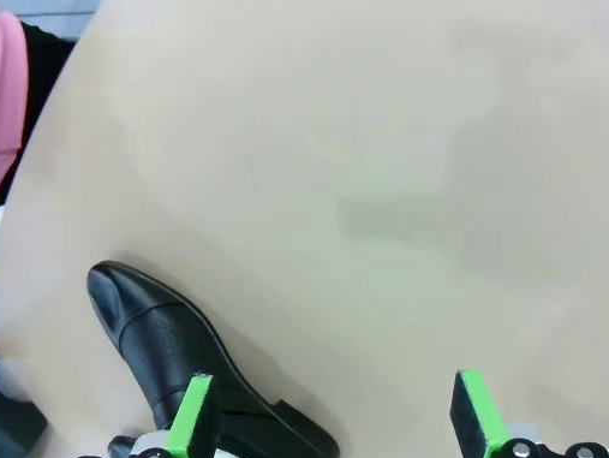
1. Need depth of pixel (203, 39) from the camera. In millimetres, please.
316 millimetres.
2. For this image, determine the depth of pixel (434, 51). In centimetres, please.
26.7 centimetres.
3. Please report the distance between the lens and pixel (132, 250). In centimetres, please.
36.9 centimetres.
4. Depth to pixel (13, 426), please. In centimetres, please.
42.4 centimetres.
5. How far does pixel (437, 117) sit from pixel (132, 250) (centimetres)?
27.4 centimetres.
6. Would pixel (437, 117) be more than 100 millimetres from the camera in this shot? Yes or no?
Yes.
